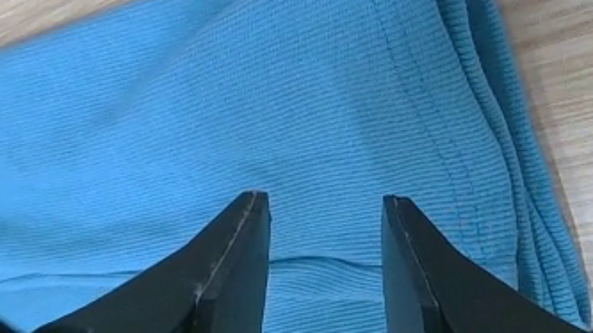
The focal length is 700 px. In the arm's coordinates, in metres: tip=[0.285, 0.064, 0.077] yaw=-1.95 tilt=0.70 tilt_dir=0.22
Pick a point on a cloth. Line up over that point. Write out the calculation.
Cloth: pixel (328, 73)
Where the gripper would land: (400, 139)
Gap right in the image ≈ -0.021 m
Gap up in the image ≈ 0.017 m
Image right, in the arm's axes = (cos(yaw), sin(yaw)) = (cos(-1.95), sin(-1.95)) = (-0.370, -0.929)
Image up, in the arm's axes = (-sin(yaw), cos(yaw)) = (0.929, -0.370)
Move = gap right × image right + gap up × image up = -0.021 × (-0.370, -0.929) + 0.017 × (0.929, -0.370) = (0.024, 0.013) m
Target = tip + move = (0.285, 0.064) + (0.024, 0.013) = (0.309, 0.077) m
Length of the move = √(0.024² + 0.013²) = 0.027 m
Lined up before the move (within 0.02 m)? 0.027 ≥ 0.02, so no
